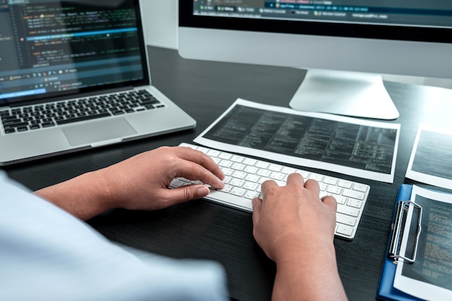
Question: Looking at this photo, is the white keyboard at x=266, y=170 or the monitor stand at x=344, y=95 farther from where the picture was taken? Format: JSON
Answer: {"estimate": "monitor stand"}

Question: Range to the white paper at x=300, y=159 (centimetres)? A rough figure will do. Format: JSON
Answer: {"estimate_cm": 94}

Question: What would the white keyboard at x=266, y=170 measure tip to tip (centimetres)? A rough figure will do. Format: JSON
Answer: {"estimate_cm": 26}

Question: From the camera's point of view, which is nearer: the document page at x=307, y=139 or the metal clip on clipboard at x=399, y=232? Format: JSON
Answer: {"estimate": "metal clip on clipboard"}

